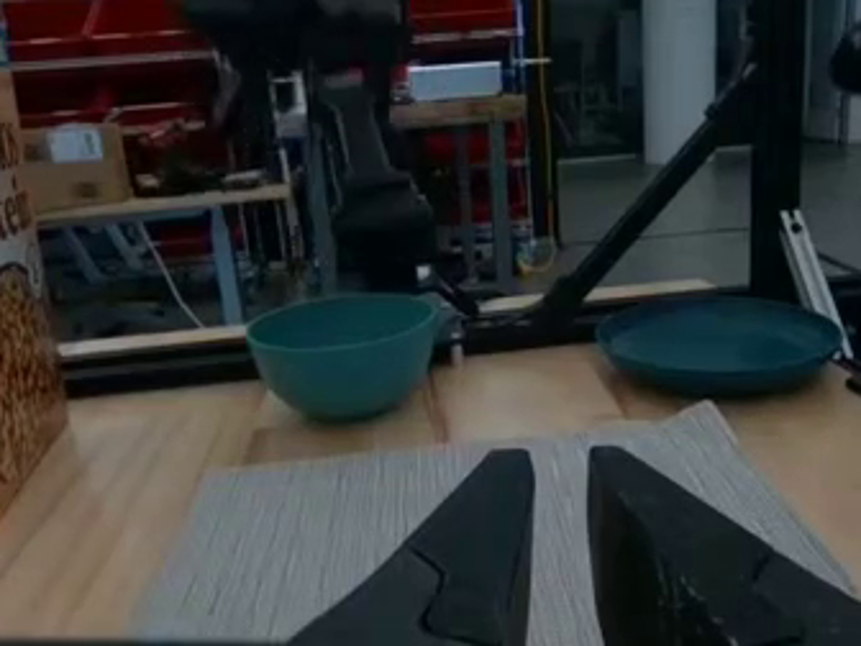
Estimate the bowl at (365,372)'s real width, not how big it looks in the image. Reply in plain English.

The bowl at (365,372) measures 13.2 centimeters across.

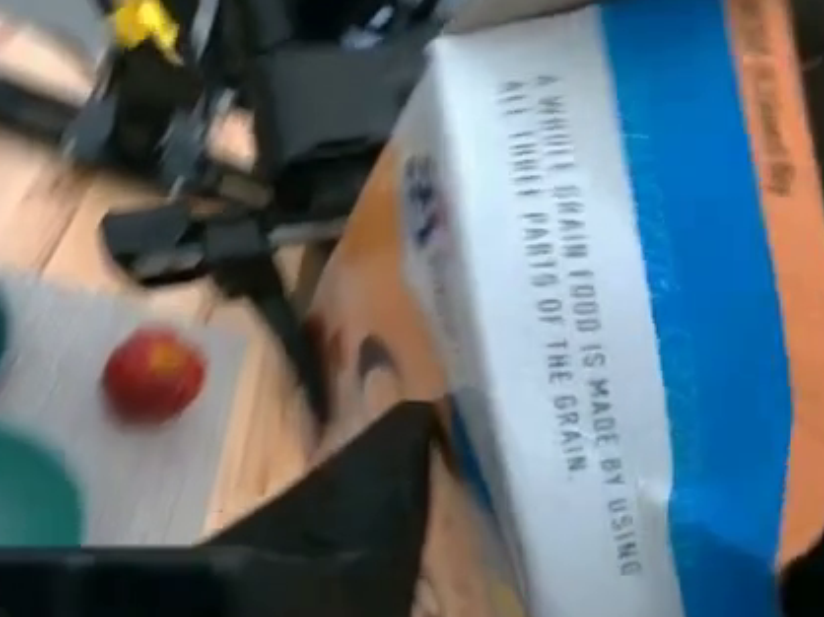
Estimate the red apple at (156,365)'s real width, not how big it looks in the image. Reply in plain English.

The red apple at (156,365) measures 7.4 centimeters across.

